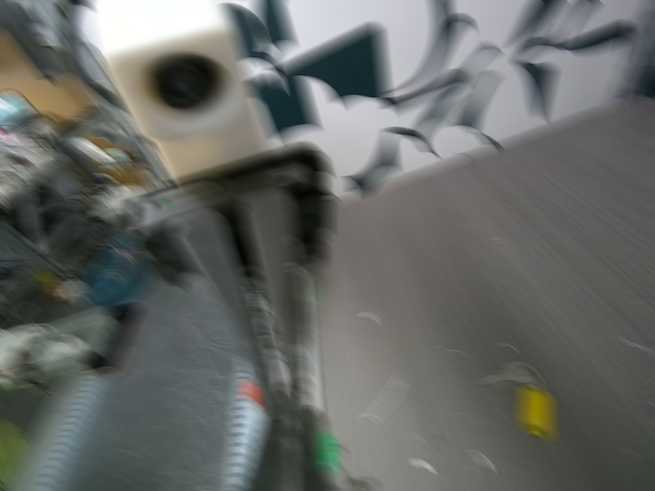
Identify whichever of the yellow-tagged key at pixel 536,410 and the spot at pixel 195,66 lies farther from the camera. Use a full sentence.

Out of the yellow-tagged key at pixel 536,410 and the spot at pixel 195,66, the one further from the camera is the yellow-tagged key at pixel 536,410.

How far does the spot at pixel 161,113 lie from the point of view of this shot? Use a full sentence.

The image puts the spot at pixel 161,113 at a depth of 7.5cm.

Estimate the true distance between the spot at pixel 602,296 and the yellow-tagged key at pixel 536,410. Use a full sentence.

The spot at pixel 602,296 and the yellow-tagged key at pixel 536,410 sit about 17.8cm from each other.

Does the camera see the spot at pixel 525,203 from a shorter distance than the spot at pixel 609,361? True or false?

False.

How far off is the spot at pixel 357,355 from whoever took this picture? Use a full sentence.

Looking through the camera, the spot at pixel 357,355 is about 42.9cm away.

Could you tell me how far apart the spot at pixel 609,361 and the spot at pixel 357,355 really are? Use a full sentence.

Measured in 3D, the distance from the spot at pixel 609,361 to the spot at pixel 357,355 is 28.1cm.

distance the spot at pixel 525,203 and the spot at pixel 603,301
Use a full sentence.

distance from the spot at pixel 525,203 to the spot at pixel 603,301 is roughly 19.5cm

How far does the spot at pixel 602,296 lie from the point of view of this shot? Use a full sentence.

Looking through the camera, the spot at pixel 602,296 is about 41.2cm away.

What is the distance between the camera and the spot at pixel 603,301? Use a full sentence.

Measured from the camera, the spot at pixel 603,301 is 40.9cm away.

